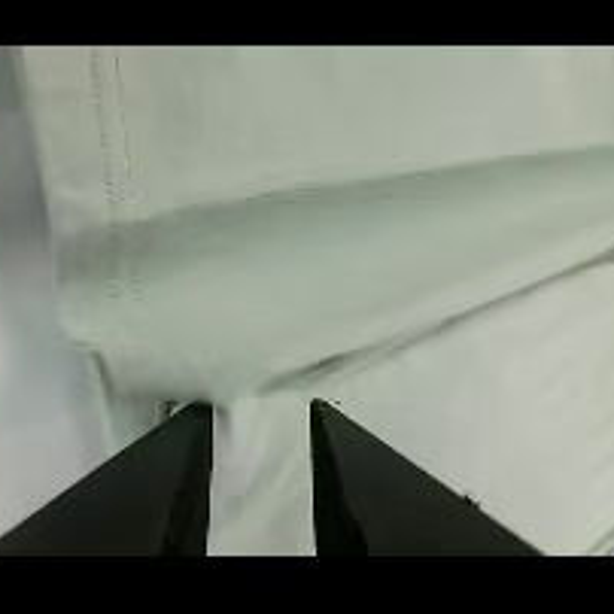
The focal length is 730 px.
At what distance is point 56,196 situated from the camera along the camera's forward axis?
7.10 inches

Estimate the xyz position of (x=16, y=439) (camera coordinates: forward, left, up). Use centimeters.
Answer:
(18.7, 7.6, -3.5)

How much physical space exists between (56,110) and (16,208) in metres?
0.026

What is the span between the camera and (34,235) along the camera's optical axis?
177 mm

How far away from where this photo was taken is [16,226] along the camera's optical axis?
0.173 m

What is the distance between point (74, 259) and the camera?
0.616 ft

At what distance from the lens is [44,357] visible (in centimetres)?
18.5

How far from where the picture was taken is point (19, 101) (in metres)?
0.167

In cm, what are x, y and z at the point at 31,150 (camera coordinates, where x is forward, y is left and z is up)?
(17.2, 6.6, 3.8)

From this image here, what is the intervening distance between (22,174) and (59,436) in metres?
0.071

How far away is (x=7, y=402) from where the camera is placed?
183 millimetres

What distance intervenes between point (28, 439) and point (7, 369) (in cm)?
2.2

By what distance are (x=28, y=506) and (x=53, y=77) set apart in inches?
4.43

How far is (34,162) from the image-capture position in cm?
17.4

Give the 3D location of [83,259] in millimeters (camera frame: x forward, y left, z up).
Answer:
(190, 59, 12)

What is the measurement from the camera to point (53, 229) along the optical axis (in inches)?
7.13

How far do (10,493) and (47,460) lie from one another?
1.2 cm
